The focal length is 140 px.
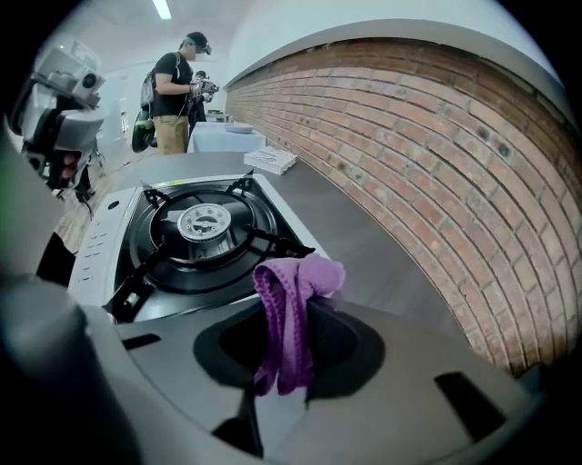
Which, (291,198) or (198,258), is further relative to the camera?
(291,198)

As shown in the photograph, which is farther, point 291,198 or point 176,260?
point 291,198

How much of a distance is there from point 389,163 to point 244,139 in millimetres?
1075

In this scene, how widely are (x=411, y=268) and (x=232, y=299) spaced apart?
19.03 inches

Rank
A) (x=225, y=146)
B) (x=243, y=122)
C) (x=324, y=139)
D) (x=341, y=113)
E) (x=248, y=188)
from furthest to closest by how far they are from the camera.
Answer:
(x=243, y=122) > (x=225, y=146) > (x=324, y=139) > (x=341, y=113) > (x=248, y=188)

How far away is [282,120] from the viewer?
2.754ft

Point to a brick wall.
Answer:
[410, 136]

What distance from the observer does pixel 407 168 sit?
0.338 metres

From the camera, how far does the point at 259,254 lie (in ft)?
0.478

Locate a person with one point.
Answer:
(173, 85)

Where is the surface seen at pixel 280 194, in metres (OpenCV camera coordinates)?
(-0.028, -0.107, 0.410)

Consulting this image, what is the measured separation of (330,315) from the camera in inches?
2.71

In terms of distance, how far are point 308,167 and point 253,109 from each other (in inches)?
50.78

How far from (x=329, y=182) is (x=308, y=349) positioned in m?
0.631

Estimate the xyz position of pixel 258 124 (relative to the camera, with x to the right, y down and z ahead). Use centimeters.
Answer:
(-31.2, -106.4, 116.9)

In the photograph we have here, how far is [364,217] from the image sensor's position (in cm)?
45.5

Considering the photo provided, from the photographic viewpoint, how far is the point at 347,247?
32.3 centimetres

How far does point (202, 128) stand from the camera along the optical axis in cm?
92.6

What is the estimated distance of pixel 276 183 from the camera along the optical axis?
0.460m
